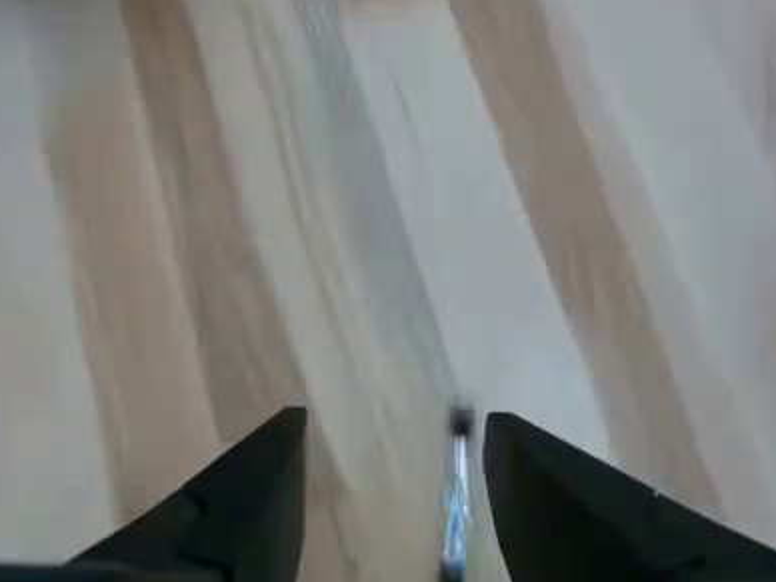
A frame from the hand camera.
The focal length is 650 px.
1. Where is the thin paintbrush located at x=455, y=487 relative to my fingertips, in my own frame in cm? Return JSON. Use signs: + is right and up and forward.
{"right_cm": 3.0, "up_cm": -7.5, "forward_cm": 9.4}
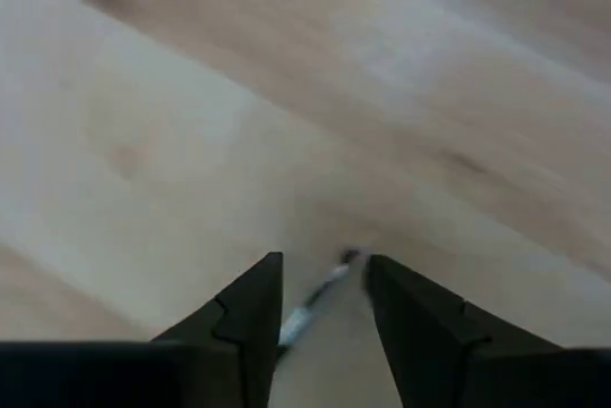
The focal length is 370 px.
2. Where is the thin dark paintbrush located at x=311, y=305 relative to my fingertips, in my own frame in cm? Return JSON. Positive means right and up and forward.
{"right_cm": -0.5, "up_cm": -1.7, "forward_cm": 0.5}
